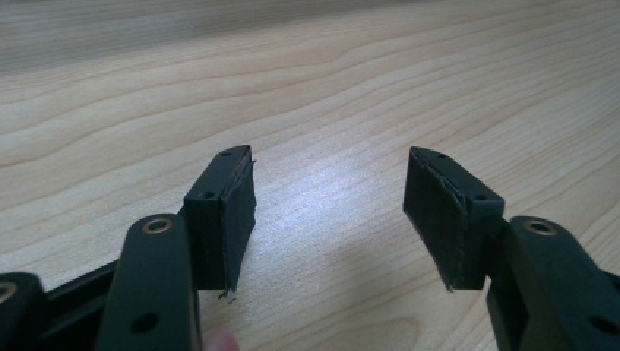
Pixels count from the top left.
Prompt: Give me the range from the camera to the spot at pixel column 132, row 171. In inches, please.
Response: The depth is 4.5 in.

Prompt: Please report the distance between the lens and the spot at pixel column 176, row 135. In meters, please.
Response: It's 0.126 m away.

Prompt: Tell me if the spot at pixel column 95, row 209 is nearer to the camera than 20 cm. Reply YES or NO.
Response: YES

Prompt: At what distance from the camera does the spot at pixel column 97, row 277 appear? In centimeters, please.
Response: Depth: 6.6 cm.

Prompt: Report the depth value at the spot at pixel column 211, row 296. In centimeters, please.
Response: It's about 10.2 cm away.

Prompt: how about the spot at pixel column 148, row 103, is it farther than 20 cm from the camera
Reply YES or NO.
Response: NO

